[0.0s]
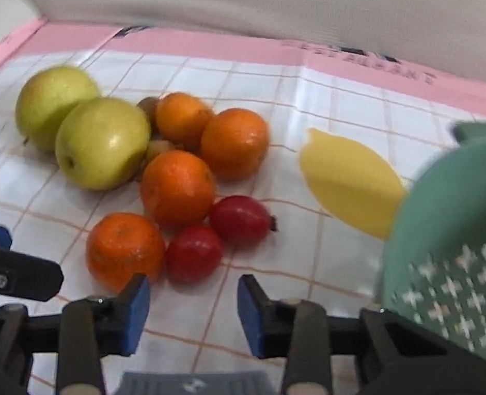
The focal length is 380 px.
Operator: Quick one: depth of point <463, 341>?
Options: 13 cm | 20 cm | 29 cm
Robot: 20 cm
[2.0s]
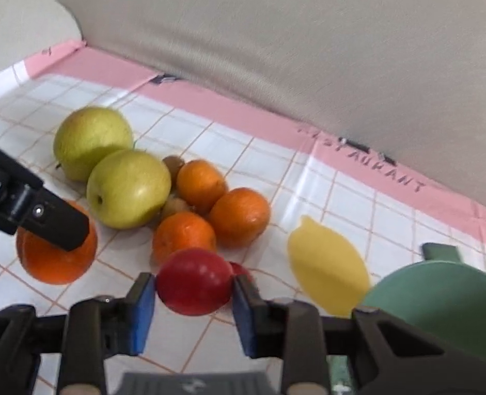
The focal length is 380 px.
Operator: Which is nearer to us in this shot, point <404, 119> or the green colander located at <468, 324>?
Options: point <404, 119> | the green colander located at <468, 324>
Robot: the green colander located at <468, 324>
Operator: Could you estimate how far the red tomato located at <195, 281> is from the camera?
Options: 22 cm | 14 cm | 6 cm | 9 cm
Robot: 14 cm
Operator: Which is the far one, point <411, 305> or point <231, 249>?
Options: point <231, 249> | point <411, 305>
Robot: point <231, 249>
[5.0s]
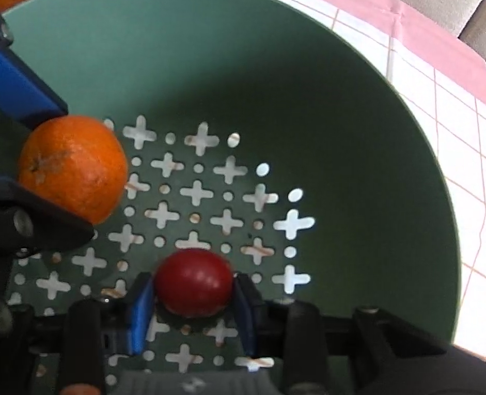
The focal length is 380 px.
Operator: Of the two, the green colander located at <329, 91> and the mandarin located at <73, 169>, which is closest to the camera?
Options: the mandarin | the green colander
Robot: the mandarin
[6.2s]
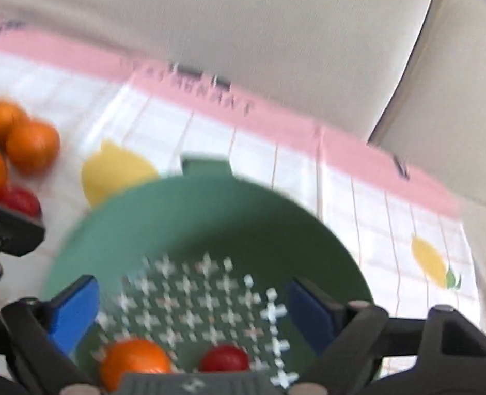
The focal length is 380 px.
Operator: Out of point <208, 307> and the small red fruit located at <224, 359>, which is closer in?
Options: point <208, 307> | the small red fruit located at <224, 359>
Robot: the small red fruit located at <224, 359>
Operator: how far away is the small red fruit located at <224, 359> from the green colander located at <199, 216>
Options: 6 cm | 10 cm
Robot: 10 cm
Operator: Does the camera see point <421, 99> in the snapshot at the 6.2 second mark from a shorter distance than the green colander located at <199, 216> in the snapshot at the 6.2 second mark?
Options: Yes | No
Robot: No
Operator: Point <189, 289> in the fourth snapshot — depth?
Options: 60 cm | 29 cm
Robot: 29 cm
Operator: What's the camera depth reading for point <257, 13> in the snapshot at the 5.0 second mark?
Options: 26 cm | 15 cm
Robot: 15 cm
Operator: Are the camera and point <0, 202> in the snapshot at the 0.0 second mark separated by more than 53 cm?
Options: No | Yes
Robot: No
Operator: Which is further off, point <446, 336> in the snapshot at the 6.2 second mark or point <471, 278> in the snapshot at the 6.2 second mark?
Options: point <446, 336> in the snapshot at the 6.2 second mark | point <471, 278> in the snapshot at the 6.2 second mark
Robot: point <471, 278> in the snapshot at the 6.2 second mark
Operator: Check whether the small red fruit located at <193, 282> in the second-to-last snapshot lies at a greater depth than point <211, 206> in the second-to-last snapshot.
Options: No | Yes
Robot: No
